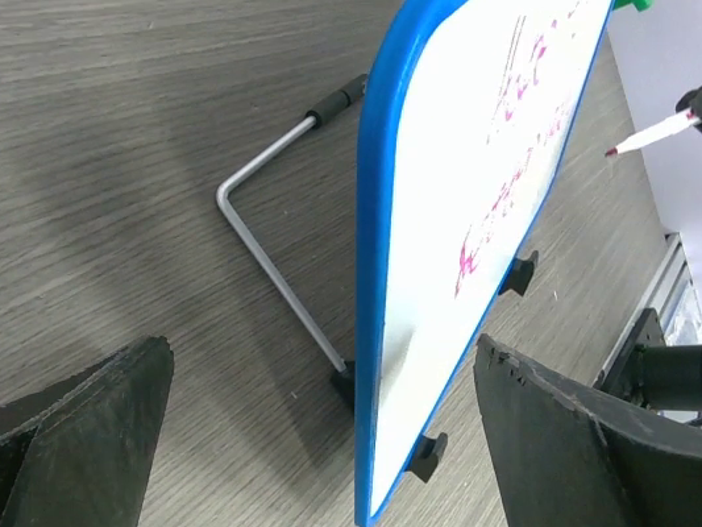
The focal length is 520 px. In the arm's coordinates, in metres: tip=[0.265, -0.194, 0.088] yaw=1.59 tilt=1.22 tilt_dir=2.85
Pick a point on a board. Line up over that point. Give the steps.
Board: at (484, 61)
Where the gripper would land: (322, 350)
Error right in the picture ≈ -0.005 m (measured in the arm's xy plane; from this camera angle, the point appears right of the landing spot)
Error up in the picture ≈ 0.059 m
Picture right, in the arm's axes = (cos(yaw), sin(yaw)) = (cos(1.59), sin(1.59)) = (-0.019, 1.000)
Picture up, in the arm's axes = (-sin(yaw), cos(yaw)) = (-1.000, -0.019)
Move = error right × picture right + error up × picture up = -0.005 × (-0.019, 1.000) + 0.059 × (-1.000, -0.019) = (-0.059, -0.006) m
Target = tip + move = (0.265, -0.194) + (-0.059, -0.006) = (0.206, -0.200) m
Distance to move = √((-0.059)² + (-0.006)²) = 0.059 m
Lined up already (within 0.02 m)? 0.059 ≥ 0.02, so no
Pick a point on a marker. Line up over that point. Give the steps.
Marker: at (685, 119)
Where the gripper would land: (322, 350)
Error right in the picture ≈ 0.225 m
Error up in the picture ≈ 0.142 m
Picture right, in the arm's axes = (cos(yaw), sin(yaw)) = (cos(1.59), sin(1.59)) = (-0.019, 1.000)
Picture up, in the arm's axes = (-sin(yaw), cos(yaw)) = (-1.000, -0.019)
Move = error right × picture right + error up × picture up = 0.225 × (-0.019, 1.000) + 0.142 × (-1.000, -0.019) = (-0.146, 0.222) m
Target = tip + move = (0.265, -0.194) + (-0.146, 0.222) = (0.119, 0.028) m
Distance to move = √((-0.146)² + 0.222²) = 0.266 m
Lined up already (within 0.02 m)? 0.266 ≥ 0.02, so no
